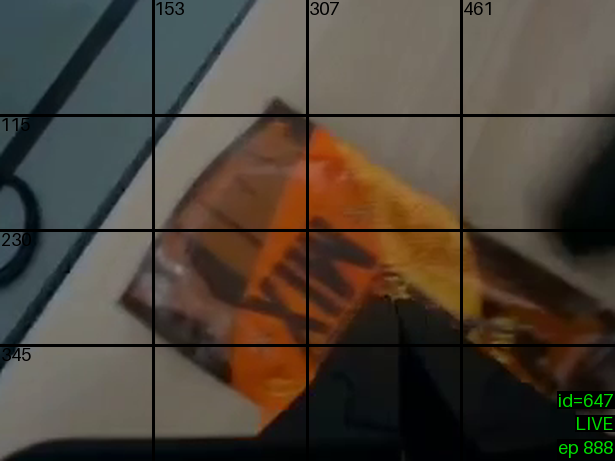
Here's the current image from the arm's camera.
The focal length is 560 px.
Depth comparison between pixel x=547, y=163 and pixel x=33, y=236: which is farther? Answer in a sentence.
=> Pixel x=33, y=236 is further away.
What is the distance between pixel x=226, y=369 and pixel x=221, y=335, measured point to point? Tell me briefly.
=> About 1cm, straight-line.
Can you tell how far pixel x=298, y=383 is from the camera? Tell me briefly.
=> Estimated at 14cm.
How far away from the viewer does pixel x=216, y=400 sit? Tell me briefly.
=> Estimated at 16cm.
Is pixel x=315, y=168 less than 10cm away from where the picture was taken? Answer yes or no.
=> no
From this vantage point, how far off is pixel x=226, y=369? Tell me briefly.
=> Close to 15cm.
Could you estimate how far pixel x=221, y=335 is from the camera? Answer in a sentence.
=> The depth is 15cm.
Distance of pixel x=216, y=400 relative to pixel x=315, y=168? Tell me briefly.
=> Somewhere around 7cm.
